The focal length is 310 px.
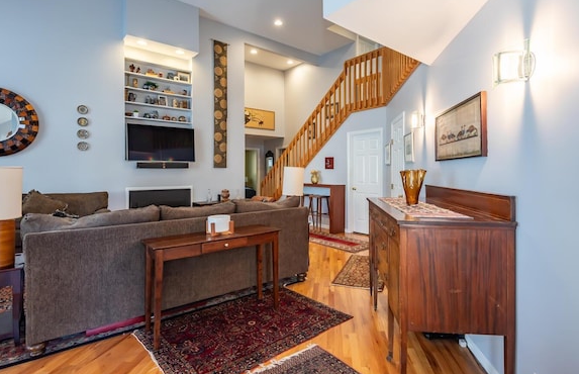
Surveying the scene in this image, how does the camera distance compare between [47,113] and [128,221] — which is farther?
[47,113]

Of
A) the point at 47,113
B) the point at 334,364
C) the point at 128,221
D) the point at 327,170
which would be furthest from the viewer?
the point at 327,170

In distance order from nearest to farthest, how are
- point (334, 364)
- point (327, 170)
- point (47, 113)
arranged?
point (334, 364), point (47, 113), point (327, 170)

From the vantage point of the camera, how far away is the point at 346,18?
227 centimetres

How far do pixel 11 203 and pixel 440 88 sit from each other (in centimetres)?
362

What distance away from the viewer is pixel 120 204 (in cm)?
527

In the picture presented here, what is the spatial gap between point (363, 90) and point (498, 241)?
201 inches

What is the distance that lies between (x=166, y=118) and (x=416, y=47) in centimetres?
453

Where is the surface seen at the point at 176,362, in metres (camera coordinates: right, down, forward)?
(-0.75, 1.16, 2.05)

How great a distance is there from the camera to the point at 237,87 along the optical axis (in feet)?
21.5

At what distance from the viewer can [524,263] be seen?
154cm

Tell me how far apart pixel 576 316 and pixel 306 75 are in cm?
849

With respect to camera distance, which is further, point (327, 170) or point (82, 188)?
point (327, 170)

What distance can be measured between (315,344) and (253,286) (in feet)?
3.71

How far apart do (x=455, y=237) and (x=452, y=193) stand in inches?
36.3

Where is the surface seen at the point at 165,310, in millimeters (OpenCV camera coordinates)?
(-1070, 1069, 2671)

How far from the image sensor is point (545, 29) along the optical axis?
1.39 meters

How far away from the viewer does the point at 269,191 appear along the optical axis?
7671mm

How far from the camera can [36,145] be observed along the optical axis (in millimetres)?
4574

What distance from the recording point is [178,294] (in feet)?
8.73

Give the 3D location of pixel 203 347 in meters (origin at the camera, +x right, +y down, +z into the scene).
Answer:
(-0.62, 1.16, 2.22)

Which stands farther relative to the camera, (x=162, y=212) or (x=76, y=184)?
(x=76, y=184)

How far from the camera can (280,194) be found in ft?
23.5
